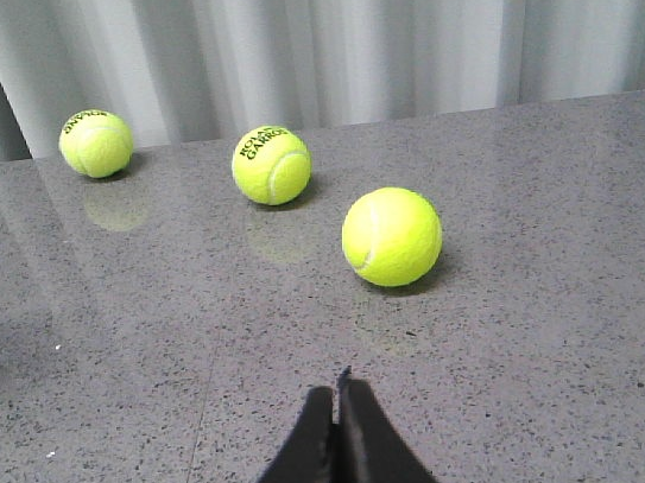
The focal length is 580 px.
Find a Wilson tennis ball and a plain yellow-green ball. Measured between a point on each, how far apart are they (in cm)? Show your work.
Wilson tennis ball: at (270, 157), depth: about 47.7 cm
Plain yellow-green ball: at (392, 234), depth: about 36.7 cm
Offset in the image plane: about 11.2 cm
Depth offset = 47.7 - 36.7 = 11.0 cm
Total distance = sqrt(offset in the image plane^2 + depth offset^2) = sqrt(11.2^2 + 11.0^2) = 15.7 cm
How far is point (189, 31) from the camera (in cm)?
62.5
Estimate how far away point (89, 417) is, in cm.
33.5
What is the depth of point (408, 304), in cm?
38.5
